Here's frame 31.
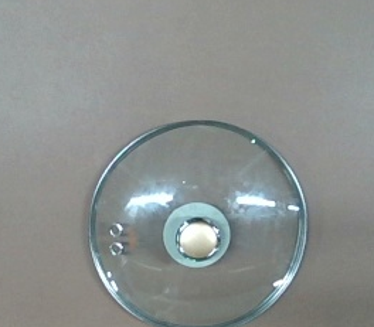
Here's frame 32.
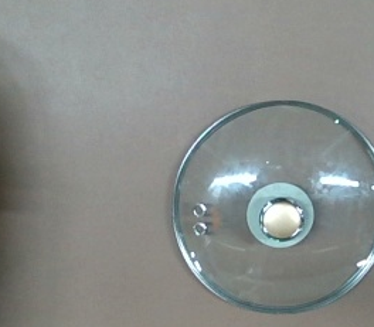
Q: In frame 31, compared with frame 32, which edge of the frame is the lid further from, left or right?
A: right
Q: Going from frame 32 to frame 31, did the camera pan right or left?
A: right
